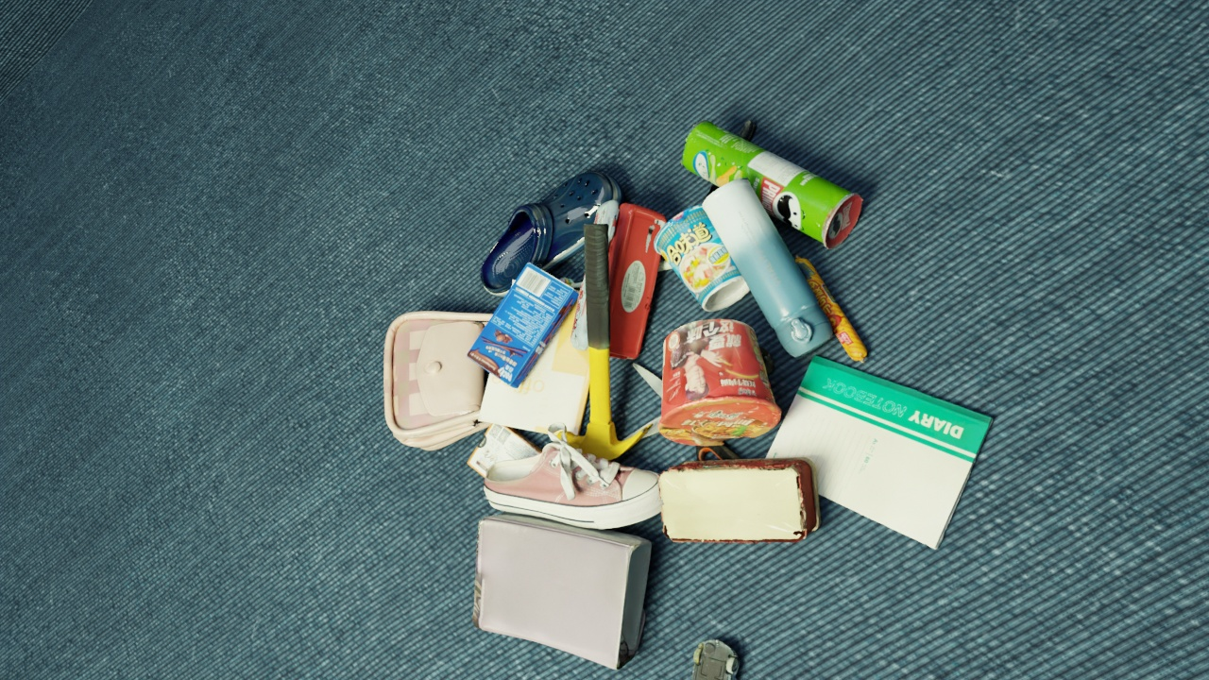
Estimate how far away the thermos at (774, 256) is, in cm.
102.0
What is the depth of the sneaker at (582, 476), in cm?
105.0
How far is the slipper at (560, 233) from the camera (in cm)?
124.3
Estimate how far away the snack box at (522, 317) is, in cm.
118.3
